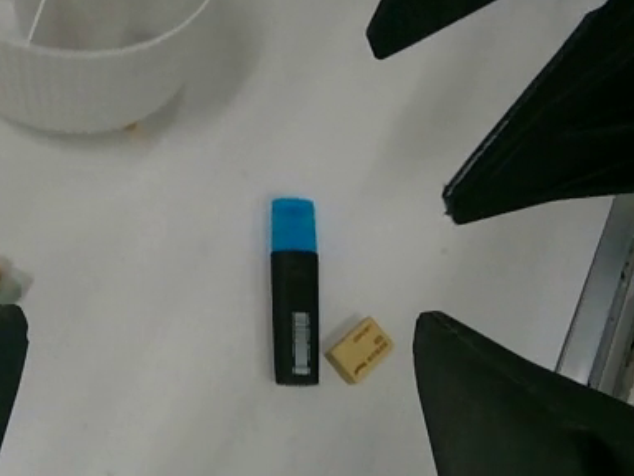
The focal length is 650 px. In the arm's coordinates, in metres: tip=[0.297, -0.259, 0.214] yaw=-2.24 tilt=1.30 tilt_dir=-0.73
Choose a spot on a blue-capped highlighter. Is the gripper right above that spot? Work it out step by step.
Blue-capped highlighter: at (296, 258)
Going straight down, the gripper lands at: (140, 432)
Gap right in the picture ≈ 0.078 m
Gap up in the picture ≈ 0.092 m
Picture right, in the arm's axes = (cos(yaw), sin(yaw)) = (cos(-2.24), sin(-2.24)) = (-0.620, -0.784)
Picture up, in the arm's axes = (-sin(yaw), cos(yaw)) = (0.784, -0.620)
Move = gap right × picture right + gap up × picture up = 0.078 × (-0.620, -0.784) + 0.092 × (0.784, -0.620) = (0.024, -0.118) m
Goal = tip + move = (0.297, -0.259) + (0.024, -0.118) = (0.321, -0.377) m
Length of the move = √(0.024² + (-0.118)²) = 0.120 m
Lined up (within 0.02 m)? 0.120 ≥ 0.02, so no
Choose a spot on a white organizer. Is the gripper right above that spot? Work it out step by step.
White organizer: at (23, 57)
Going straight down, the gripper lands at: (140, 432)
Gap right in the picture ≈ -0.069 m
Gap up in the picture ≈ 0.145 m
Picture right, in the arm's axes = (cos(yaw), sin(yaw)) = (cos(-2.24), sin(-2.24)) = (-0.620, -0.784)
Picture up, in the arm's axes = (-sin(yaw), cos(yaw)) = (0.784, -0.620)
Move = gap right × picture right + gap up × picture up = -0.069 × (-0.620, -0.784) + 0.145 × (0.784, -0.620) = (0.156, -0.036) m
Goal = tip + move = (0.297, -0.259) + (0.156, -0.036) = (0.453, -0.295) m
Length of the move = √(0.156² + (-0.036)²) = 0.160 m
Lined up (within 0.02 m)? 0.160 ≥ 0.02, so no
